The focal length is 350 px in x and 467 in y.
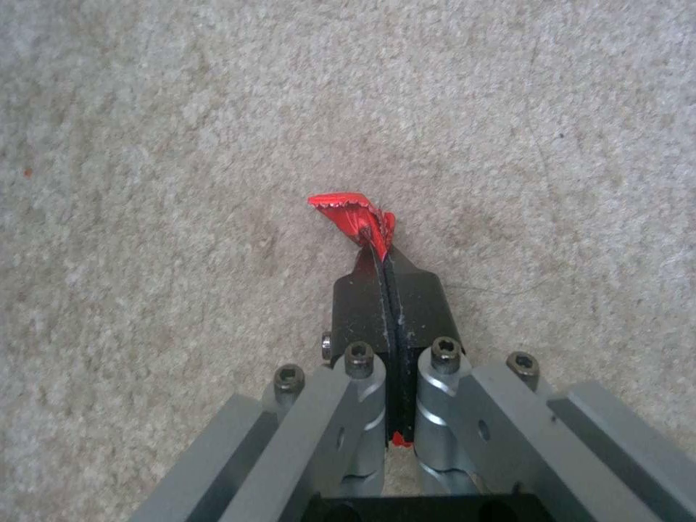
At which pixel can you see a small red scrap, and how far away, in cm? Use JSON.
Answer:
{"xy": [351, 214], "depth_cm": 12.7}

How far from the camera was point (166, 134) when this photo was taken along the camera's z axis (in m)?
0.13

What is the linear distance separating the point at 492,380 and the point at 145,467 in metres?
0.14

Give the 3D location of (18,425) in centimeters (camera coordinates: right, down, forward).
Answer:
(-13.8, 5.1, 14.4)

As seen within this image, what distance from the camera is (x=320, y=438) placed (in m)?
0.07

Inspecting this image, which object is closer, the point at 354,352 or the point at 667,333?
the point at 354,352

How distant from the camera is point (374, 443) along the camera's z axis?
96 mm

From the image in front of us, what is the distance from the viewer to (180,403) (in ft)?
0.47

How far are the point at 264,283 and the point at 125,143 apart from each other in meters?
0.07

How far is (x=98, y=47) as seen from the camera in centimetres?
13.0

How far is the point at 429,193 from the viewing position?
0.446ft

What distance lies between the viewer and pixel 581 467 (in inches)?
2.37

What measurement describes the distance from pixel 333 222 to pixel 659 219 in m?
0.13

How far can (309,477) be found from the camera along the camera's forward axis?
2.56 inches

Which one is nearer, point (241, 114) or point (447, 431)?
point (447, 431)

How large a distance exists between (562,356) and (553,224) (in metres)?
0.04

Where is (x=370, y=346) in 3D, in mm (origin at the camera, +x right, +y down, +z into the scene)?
(6, 17, 94)

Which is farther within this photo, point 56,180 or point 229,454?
point 56,180
